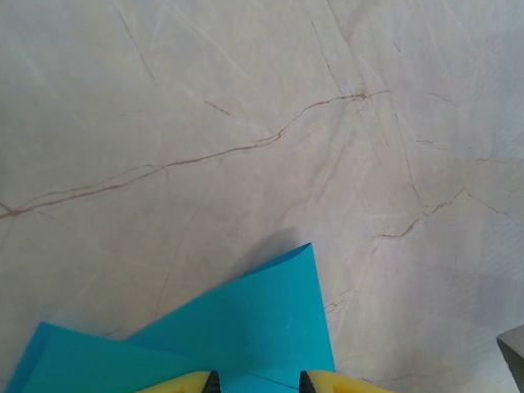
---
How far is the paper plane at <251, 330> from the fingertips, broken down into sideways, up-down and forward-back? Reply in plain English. The move that takes the tool tip to the paper plane at <251, 330>, in its own frame, is 0.1 cm to the left, 0.9 cm up and 1.0 cm forward.
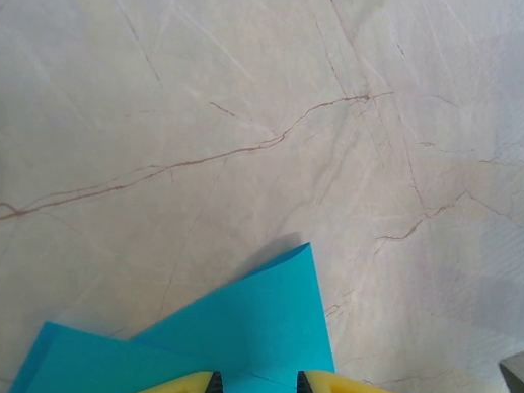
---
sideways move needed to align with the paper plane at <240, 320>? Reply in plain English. The arm's lateral step to align the jaws with the paper plane at <240, 320> is 0.4 cm to the left.
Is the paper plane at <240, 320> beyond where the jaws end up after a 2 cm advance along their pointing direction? no
